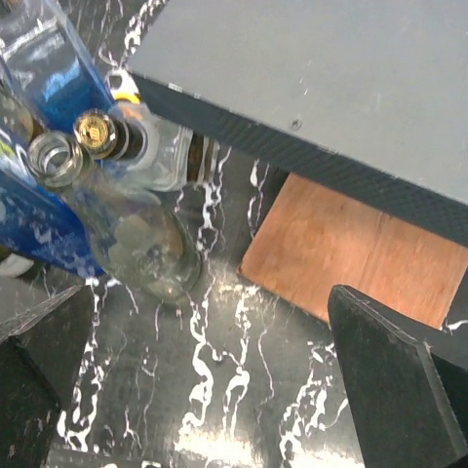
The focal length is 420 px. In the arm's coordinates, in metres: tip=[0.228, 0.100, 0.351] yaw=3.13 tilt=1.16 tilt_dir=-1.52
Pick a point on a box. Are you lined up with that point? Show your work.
Box: at (406, 107)
Spot straight below the gripper: (248, 339)
Gap right in the image ≈ 0.085 m
Gap up in the image ≈ 0.085 m
Image right, in the arm's axes = (cos(yaw), sin(yaw)) = (cos(3.13), sin(3.13)) = (-1.000, 0.012)
Image up, in the arm's axes = (-sin(yaw), cos(yaw)) = (-0.012, -1.000)
Move = gap right × image right + gap up × image up = 0.085 × (-1.000, 0.012) + 0.085 × (-0.012, -1.000) = (-0.086, -0.084) m
New position = tip + move = (0.228, 0.100) + (-0.086, -0.084) = (0.142, 0.016) m
Length of the move = √((-0.086)² + (-0.084)²) = 0.120 m
Lined up (within 0.02 m)? 0.120 ≥ 0.02, so no
